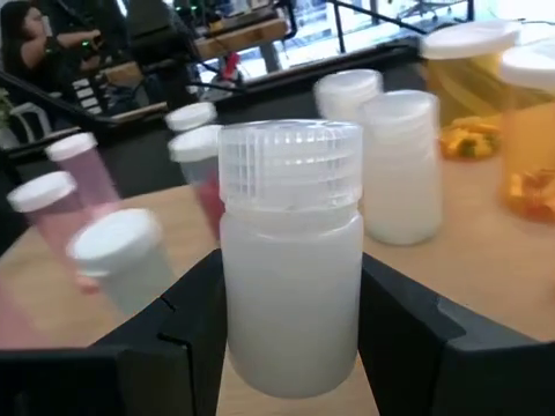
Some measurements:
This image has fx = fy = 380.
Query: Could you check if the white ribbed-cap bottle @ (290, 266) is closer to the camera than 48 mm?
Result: No.
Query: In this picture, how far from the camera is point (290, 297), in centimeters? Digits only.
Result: 8.4
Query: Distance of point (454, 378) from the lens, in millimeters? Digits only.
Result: 57
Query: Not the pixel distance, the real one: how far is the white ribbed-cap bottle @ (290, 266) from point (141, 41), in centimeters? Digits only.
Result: 53.5
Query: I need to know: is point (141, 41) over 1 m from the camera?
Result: No.
